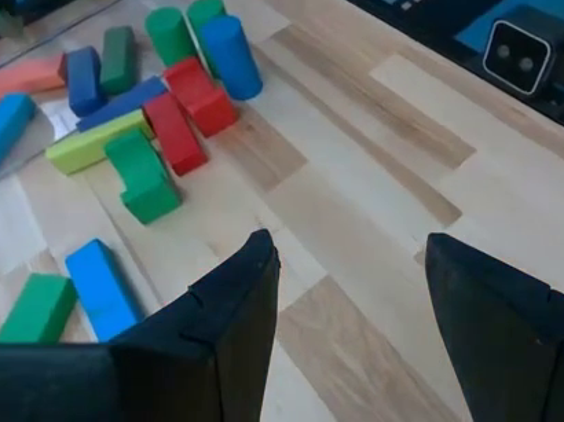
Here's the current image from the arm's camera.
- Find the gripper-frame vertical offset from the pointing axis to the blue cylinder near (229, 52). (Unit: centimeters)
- up: 3 cm
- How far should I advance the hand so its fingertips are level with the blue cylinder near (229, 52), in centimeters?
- 24 cm
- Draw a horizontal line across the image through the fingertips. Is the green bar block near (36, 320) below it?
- yes
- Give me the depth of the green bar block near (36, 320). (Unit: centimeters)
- 26 cm
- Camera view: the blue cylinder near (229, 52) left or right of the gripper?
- left
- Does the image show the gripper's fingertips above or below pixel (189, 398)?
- above
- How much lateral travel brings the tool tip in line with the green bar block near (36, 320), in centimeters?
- left: 17 cm
